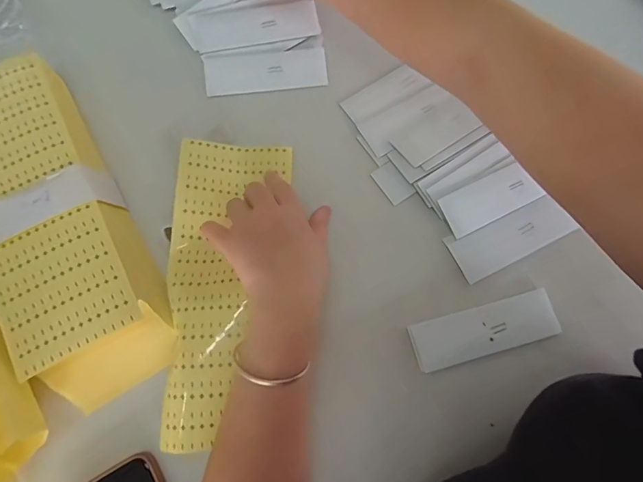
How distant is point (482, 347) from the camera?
0.382 m

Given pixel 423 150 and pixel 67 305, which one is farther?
pixel 423 150

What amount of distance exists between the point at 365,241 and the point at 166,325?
20.8 cm

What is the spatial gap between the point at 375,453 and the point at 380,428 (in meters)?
0.022

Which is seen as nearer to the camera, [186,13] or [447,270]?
[447,270]

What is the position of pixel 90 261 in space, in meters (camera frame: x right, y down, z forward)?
(-0.206, 0.019, 0.369)

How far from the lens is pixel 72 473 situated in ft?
1.182

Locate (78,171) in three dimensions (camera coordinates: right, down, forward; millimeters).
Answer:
(-232, -67, 395)

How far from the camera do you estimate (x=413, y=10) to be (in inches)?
12.90

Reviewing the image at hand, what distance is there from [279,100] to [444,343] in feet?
1.012

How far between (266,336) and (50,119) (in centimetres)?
31.1

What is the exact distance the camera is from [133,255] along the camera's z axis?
39.8cm

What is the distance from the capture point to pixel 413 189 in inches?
16.60

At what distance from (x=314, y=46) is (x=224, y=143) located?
0.155m

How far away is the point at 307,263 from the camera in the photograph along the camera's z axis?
356 mm

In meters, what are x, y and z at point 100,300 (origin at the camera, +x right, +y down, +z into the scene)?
(-0.192, 0.052, 0.360)

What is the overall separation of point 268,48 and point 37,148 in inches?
10.19

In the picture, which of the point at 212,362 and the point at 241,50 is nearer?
the point at 212,362

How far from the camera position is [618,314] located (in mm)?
377

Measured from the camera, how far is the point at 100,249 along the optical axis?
37.2 cm

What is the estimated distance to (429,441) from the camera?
373 mm
